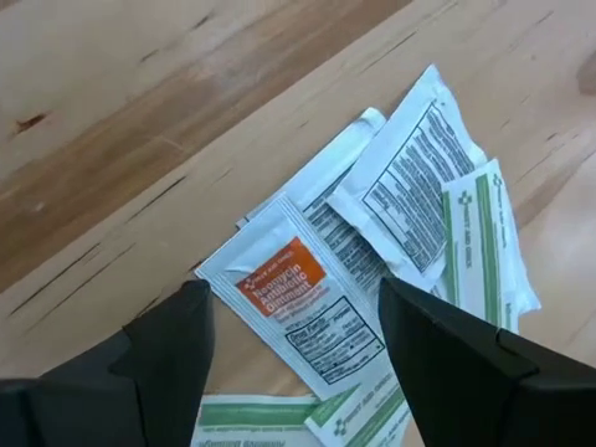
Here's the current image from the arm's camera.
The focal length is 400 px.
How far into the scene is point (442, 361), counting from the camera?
Roughly 3.0 inches from the viewpoint.

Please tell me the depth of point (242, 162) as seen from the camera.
It's roughly 3.5 inches from the lens.

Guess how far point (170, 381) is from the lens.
It's roughly 2.7 inches from the lens.

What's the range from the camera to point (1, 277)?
2.8 inches or so.

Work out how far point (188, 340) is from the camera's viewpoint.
I'd say 3.1 inches.

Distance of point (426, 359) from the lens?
Roughly 3.2 inches from the viewpoint.

